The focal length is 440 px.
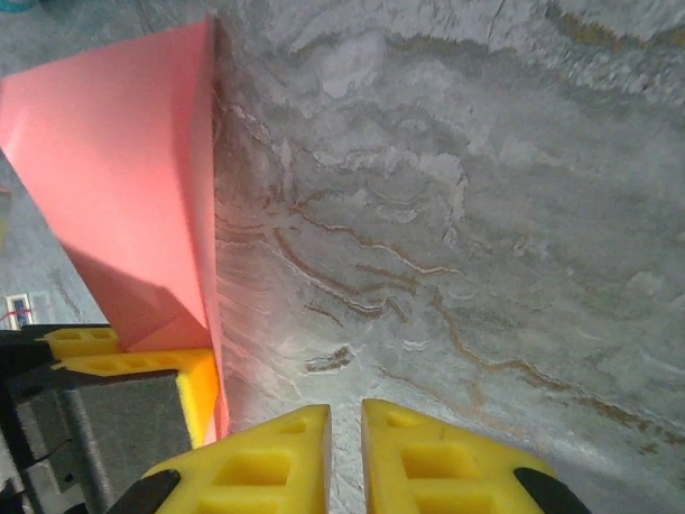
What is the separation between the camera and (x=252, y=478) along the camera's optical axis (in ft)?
0.239

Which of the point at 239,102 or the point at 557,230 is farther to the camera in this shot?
the point at 239,102

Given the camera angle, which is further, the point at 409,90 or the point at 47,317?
the point at 47,317

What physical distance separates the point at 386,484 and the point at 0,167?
56.9cm

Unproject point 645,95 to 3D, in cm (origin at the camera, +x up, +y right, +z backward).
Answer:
(3.0, 5.6, -8.0)

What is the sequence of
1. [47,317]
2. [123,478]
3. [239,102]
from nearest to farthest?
[123,478] < [239,102] < [47,317]

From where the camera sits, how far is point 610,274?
0.088 meters

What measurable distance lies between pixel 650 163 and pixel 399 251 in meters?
0.061

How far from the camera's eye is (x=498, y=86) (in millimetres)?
99

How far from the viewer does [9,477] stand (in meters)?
0.117

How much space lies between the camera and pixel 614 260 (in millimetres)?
87

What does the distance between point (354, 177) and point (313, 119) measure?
2.6 centimetres

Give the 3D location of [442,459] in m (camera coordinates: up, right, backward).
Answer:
(-0.034, 0.017, -0.072)

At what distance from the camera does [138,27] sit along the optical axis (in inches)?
8.39

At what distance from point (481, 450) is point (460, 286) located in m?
0.048

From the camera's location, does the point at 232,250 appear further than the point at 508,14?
Yes

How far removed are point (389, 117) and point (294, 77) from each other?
0.139ft

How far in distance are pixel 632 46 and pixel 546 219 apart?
0.035 m

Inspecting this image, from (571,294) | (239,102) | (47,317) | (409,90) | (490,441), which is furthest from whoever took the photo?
(47,317)

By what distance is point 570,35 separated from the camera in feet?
0.287

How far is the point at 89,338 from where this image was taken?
0.174m

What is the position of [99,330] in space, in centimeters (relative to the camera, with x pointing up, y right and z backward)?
(-3.1, -10.3, -18.4)

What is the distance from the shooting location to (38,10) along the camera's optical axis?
314mm
